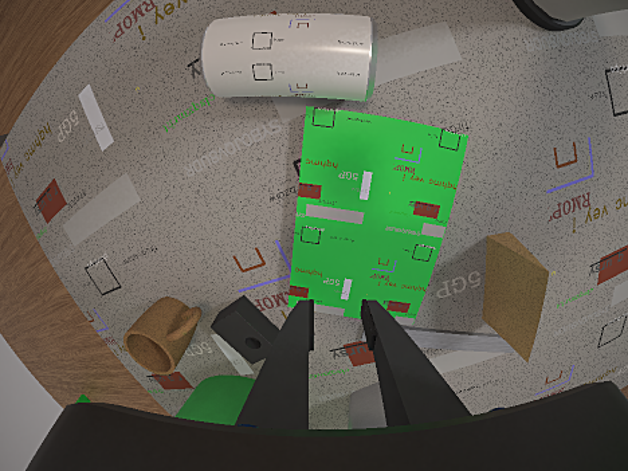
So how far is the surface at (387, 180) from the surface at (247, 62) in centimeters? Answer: ~14.6 centimetres.
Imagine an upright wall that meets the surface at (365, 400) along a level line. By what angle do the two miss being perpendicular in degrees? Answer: ~90°.
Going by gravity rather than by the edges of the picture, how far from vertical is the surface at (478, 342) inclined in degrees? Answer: ~88°.
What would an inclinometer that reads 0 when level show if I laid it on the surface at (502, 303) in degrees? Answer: ~71°.
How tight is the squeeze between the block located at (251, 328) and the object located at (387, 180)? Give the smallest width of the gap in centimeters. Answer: ~4.1 centimetres.
